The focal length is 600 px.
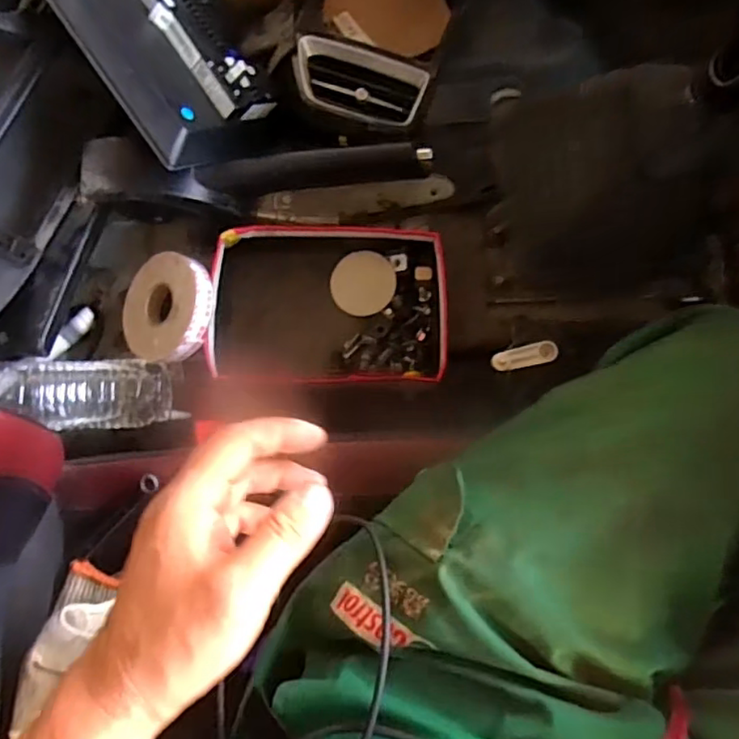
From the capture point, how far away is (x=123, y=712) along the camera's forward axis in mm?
236

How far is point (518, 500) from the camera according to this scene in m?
0.38

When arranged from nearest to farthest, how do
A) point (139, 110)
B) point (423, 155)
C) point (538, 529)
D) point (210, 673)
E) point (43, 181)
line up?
1. point (210, 673)
2. point (538, 529)
3. point (139, 110)
4. point (423, 155)
5. point (43, 181)

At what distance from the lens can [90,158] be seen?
0.52m

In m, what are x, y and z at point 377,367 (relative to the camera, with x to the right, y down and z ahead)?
(0.008, -0.002, 0.557)

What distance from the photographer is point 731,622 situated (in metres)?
0.43

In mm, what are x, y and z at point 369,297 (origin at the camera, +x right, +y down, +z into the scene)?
(0, -69, 582)

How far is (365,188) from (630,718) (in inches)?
19.34

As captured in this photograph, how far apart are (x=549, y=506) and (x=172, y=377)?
1.237ft

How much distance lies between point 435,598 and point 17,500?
314mm

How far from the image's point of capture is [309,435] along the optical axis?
324 mm

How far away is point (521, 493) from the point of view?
37.6 cm

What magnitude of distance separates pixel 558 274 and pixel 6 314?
1.656ft

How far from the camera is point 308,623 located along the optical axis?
424 millimetres

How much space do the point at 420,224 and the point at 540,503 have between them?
1.099 ft

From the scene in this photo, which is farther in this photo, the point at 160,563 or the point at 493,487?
the point at 493,487

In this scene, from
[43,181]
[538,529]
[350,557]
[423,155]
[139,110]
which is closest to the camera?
[538,529]

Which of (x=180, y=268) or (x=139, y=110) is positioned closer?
(x=139, y=110)

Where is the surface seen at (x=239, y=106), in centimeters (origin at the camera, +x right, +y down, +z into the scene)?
(-11.4, -23.2, 53.2)

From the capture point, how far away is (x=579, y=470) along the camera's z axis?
0.38m

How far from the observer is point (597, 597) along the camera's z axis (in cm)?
36.7

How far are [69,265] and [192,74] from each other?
0.21 m
